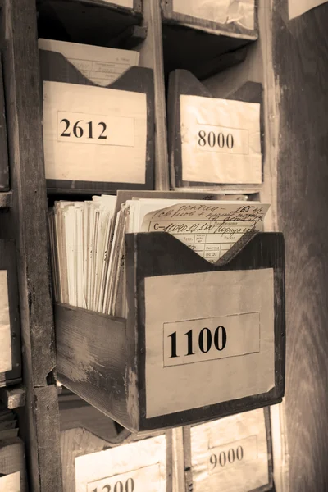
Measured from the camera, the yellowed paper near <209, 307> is 85 centimeters away.
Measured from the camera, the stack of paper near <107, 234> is 88 centimeters away.
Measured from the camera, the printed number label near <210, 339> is 85 centimeters away.
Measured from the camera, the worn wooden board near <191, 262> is 83 centimeters away.
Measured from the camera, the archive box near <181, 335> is 83 centimeters away.
